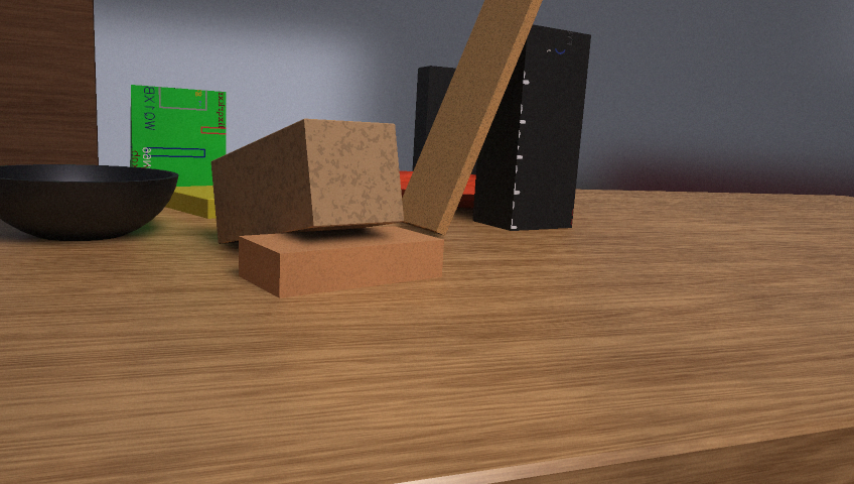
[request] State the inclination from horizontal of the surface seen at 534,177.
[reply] 90°.
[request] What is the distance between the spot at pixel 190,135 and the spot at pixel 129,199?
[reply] 290 mm.
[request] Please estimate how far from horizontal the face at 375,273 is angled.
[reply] 90°.
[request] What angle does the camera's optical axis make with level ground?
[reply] 10°.
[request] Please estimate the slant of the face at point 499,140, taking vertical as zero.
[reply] 0°.
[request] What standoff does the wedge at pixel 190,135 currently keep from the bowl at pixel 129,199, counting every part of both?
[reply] 184 mm.
